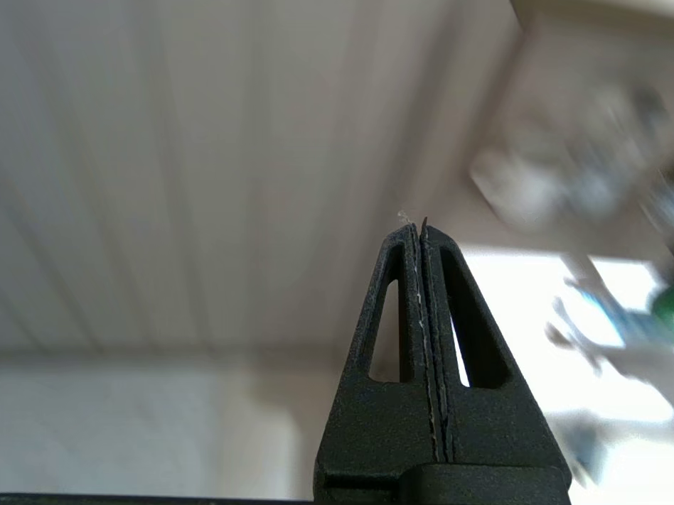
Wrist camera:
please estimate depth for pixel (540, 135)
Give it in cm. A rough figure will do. roughly 63 cm
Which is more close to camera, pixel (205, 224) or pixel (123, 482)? pixel (205, 224)
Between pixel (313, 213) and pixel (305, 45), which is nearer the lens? pixel (305, 45)
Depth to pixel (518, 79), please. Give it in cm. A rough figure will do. roughly 57 cm
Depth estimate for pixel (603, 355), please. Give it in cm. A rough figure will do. roughly 52 cm
